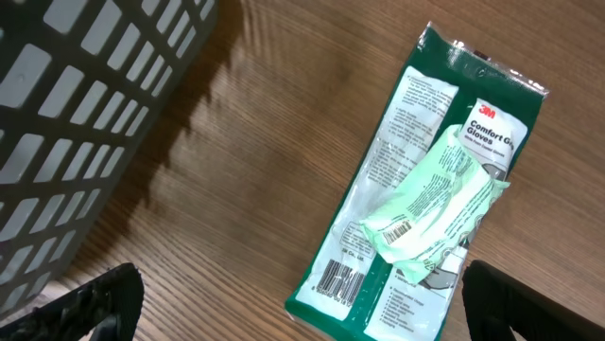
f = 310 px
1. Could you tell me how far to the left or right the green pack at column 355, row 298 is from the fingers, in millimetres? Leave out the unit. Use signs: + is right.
46
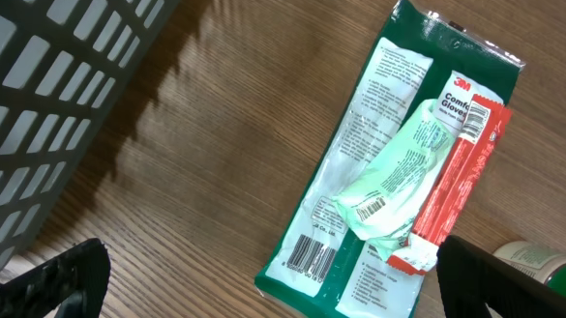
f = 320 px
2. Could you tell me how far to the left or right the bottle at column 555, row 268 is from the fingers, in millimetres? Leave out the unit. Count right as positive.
212
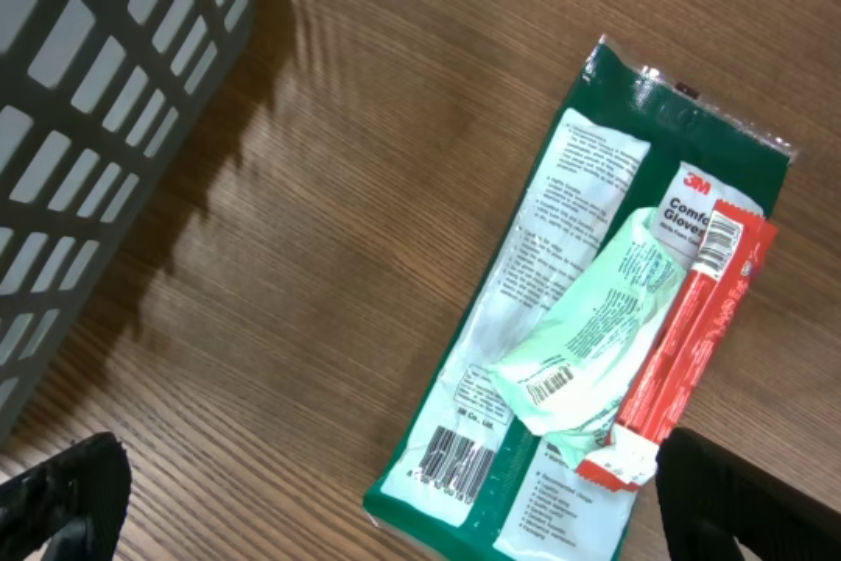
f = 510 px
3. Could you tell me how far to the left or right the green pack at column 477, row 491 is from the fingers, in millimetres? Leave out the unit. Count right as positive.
45
